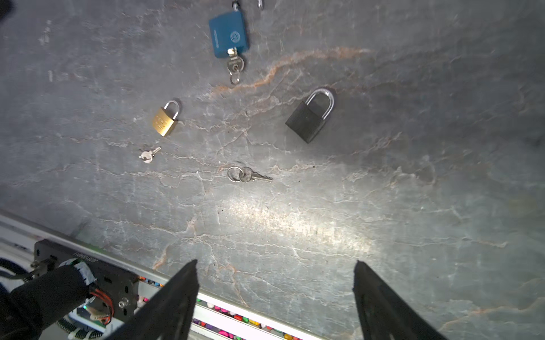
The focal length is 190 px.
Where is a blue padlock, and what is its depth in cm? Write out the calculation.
Position in the image: (228, 31)
Edges: (210, 33), (244, 26)
Span in the image = √((244 − 210)² + (33 − 26)²) = 35 px
True span ≈ 3.8 cm
Distance from the camera = focal length × true span ÷ span in the image = 190 × 3.8 ÷ 35 = 20.6 cm
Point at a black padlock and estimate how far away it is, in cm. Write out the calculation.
Position in the image: (303, 122)
Edges: (300, 103), (325, 122)
Span in the image = √((325 − 300)² + (122 − 103)²) = 31 px
True span ≈ 3.0 cm
Distance from the camera = focal length × true span ÷ span in the image = 190 × 3.0 ÷ 31 = 18.4 cm
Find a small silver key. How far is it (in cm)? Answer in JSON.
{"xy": [146, 156], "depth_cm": 25.6}
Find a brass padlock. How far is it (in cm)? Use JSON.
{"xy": [163, 123], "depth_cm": 23.4}
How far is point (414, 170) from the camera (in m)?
0.19
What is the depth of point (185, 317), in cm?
8.8
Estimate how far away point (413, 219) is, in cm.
19.2
